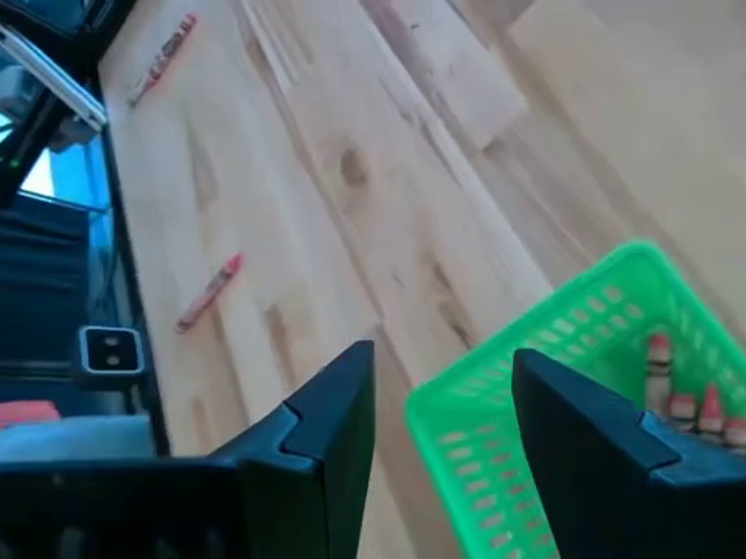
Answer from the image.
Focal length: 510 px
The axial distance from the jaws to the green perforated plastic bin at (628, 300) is 0.08 metres.
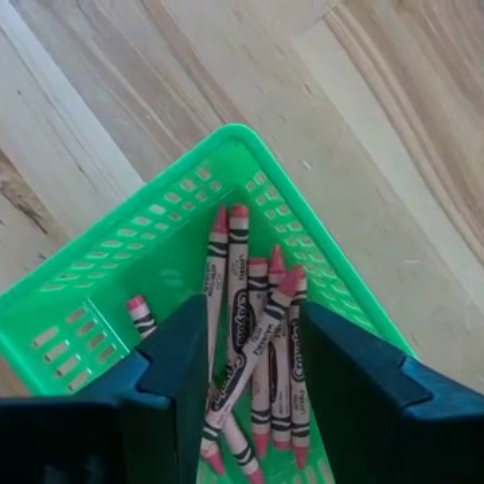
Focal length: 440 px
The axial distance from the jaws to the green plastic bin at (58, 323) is 0.06 metres.
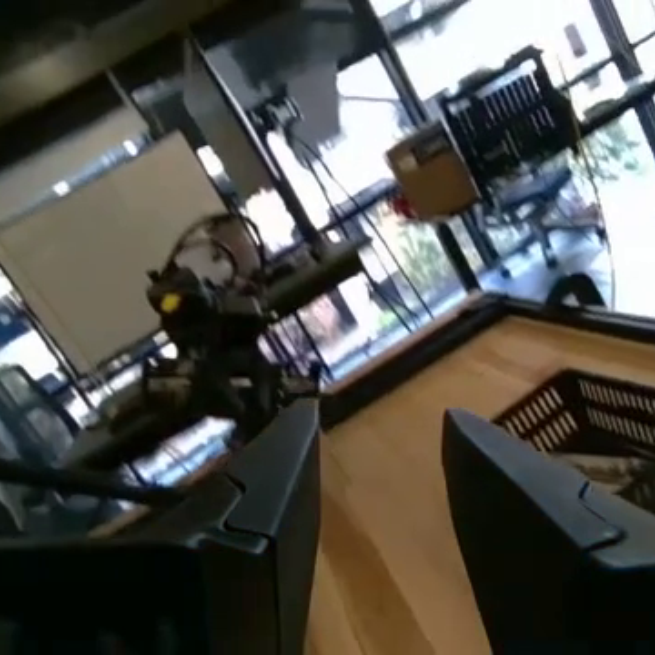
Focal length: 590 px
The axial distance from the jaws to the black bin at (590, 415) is 0.32 metres.
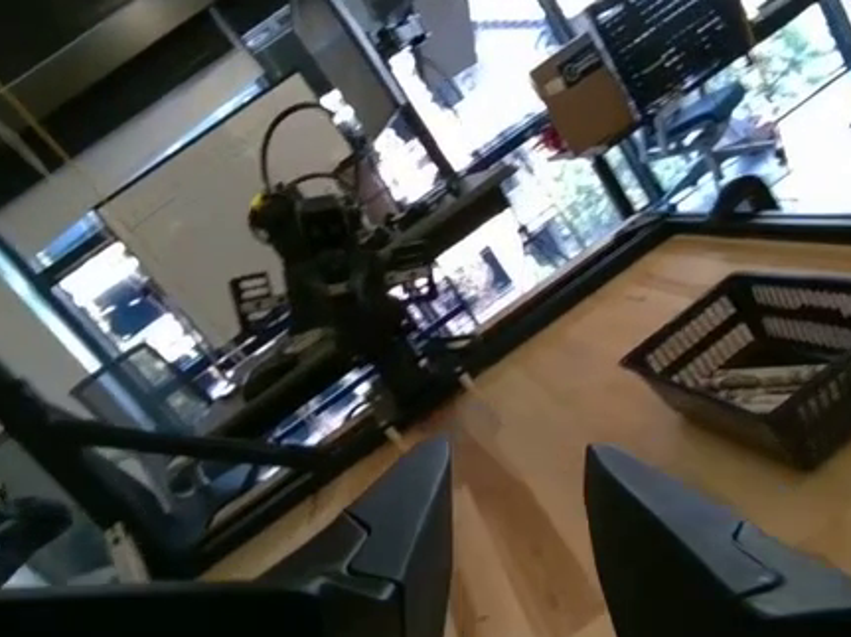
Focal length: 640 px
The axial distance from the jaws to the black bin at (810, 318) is 0.29 metres.
